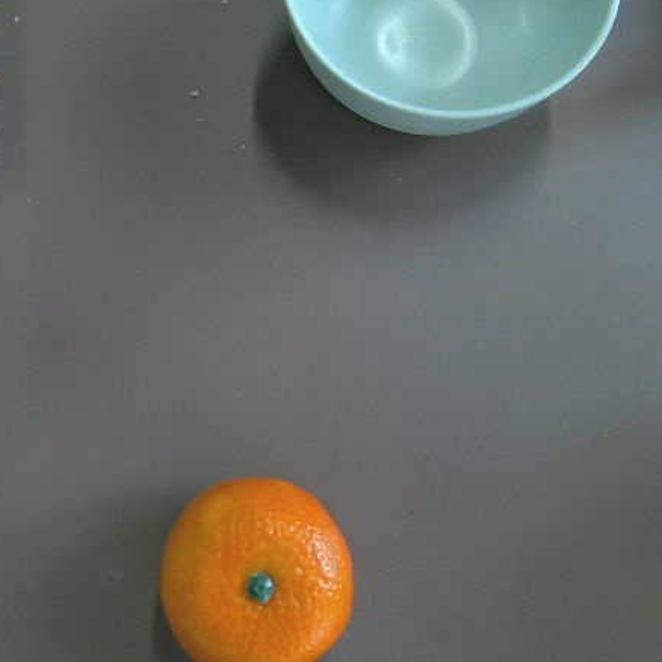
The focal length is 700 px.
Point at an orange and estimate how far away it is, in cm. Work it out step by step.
Position in the image: (257, 570)
Endpoints: (160, 581), (351, 581)
Span in pixels = 351 - 160 = 191 px
Actual span: about 6.7 cm
Distance = focal length * actual span / span in pixels = 700 * 6.7 / 191 = 24.6 cm
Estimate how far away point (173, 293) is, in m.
0.32
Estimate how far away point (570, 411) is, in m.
0.30
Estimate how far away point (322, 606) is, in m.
0.24
